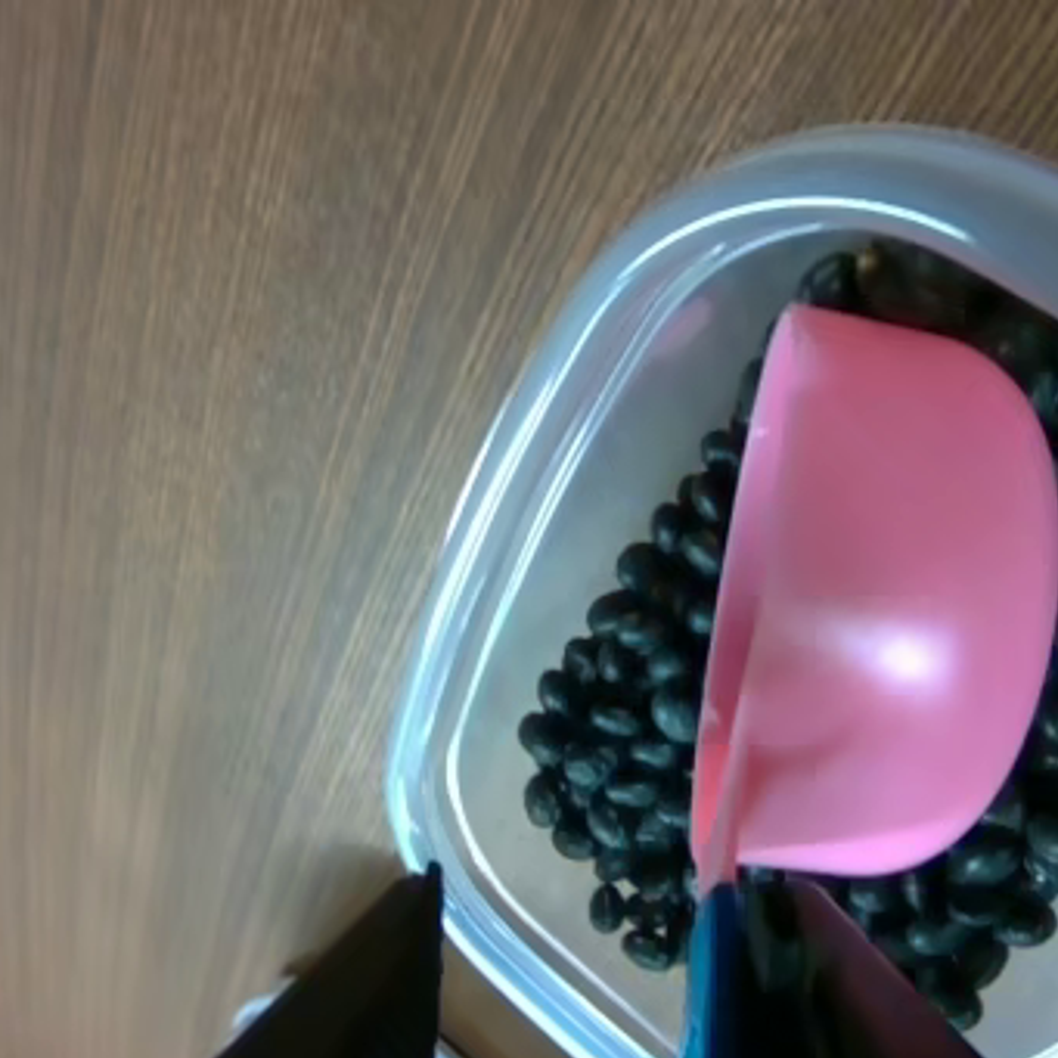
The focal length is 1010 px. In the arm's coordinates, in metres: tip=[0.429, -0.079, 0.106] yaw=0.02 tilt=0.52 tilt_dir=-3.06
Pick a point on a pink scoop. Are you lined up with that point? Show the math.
Pink scoop: at (888, 575)
Spot straight below the gripper: (758, 726)
Gap right in the picture ≈ 0.009 m
Gap up in the picture ≈ 0.017 m
Picture right, in the arm's axes = (cos(yaw), sin(yaw)) = (cos(0.02), sin(0.02)) = (1.000, 0.020)
Picture up, in the arm's axes = (-sin(yaw), cos(yaw)) = (-0.020, 1.000)
Move = gap right × picture right + gap up × picture up = 0.009 × (1.000, 0.020) + 0.017 × (-0.020, 1.000) = (0.009, 0.017) m
Goal = tip + move = (0.429, -0.079) + (0.009, 0.017) = (0.438, -0.062) m
Distance to move = √(0.009² + 0.017²) = 0.019 m
Lined up (within 0.02 m)? 0.019 < 0.02, so yes
